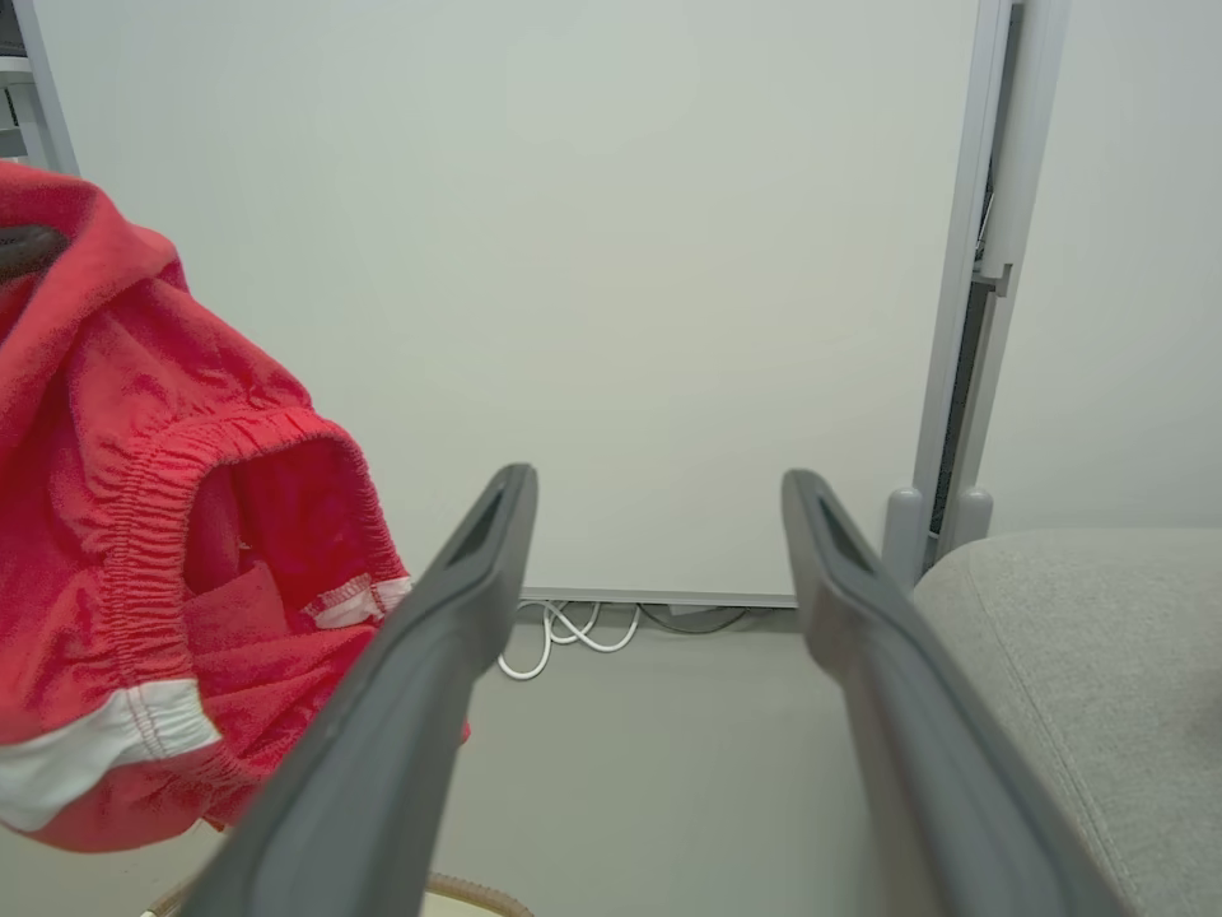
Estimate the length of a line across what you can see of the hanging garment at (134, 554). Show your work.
True size ~ 17.0 cm
Opposite edges: (134, 224), (134, 848)
Size in the image = 848 - 224 = 624 px
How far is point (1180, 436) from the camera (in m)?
0.68
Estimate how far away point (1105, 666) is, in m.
0.32
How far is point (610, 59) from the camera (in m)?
0.59
